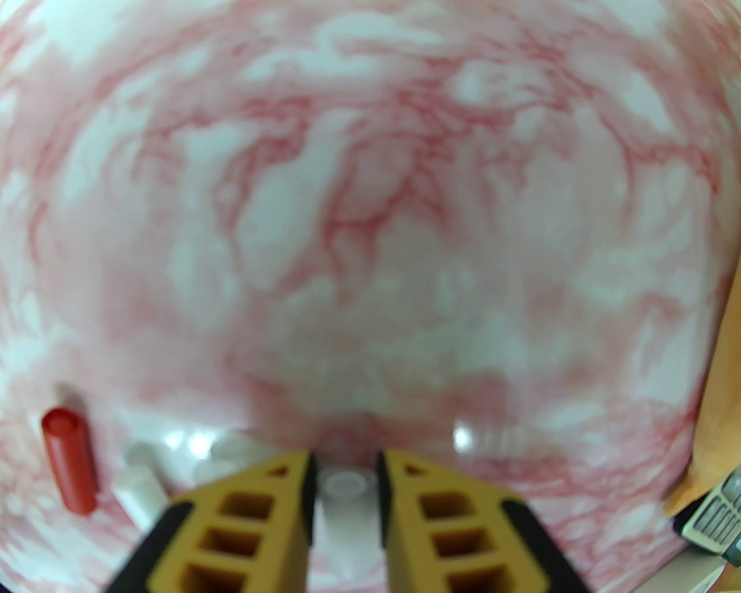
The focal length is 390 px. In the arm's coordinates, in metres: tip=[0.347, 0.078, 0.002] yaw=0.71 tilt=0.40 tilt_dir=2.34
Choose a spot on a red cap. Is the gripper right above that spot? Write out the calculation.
Red cap: at (65, 429)
Where the gripper would land: (356, 469)
Gap right in the picture ~ -0.088 m
Gap up in the picture ~ 0.005 m
Picture right, in the arm's axes = (cos(yaw), sin(yaw)) = (cos(0.71), sin(0.71)) = (0.758, 0.652)
Picture up, in the arm's axes = (-sin(yaw), cos(yaw)) = (-0.652, 0.758)
Move = gap right * picture right + gap up * picture up = -0.088 * (0.758, 0.652) + 0.005 * (-0.652, 0.758) = (-0.070, -0.054) m
Goal = tip + move = (0.347, 0.078) + (-0.070, -0.054) = (0.277, 0.024) m
Distance to move = sqrt((-0.070)**2 + (-0.054)**2) = 0.088 m
Lined up (within 0.02 m)? 0.088 >= 0.02, so no
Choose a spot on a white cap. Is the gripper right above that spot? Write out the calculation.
White cap: at (137, 489)
Where the gripper would land: (356, 469)
Gap right in the picture ~ -0.062 m
Gap up in the picture ~ -0.010 m
Picture right, in the arm's axes = (cos(yaw), sin(yaw)) = (cos(0.71), sin(0.71)) = (0.758, 0.652)
Picture up, in the arm's axes = (-sin(yaw), cos(yaw)) = (-0.652, 0.758)
Move = gap right * picture right + gap up * picture up = -0.062 * (0.758, 0.652) + (-0.010) * (-0.652, 0.758) = (-0.040, -0.048) m
Goal = tip + move = (0.347, 0.078) + (-0.040, -0.048) = (0.307, 0.030) m
Distance to move = sqrt((-0.040)**2 + (-0.048)**2) = 0.062 m
Lined up (within 0.02 m)? 0.062 >= 0.02, so no
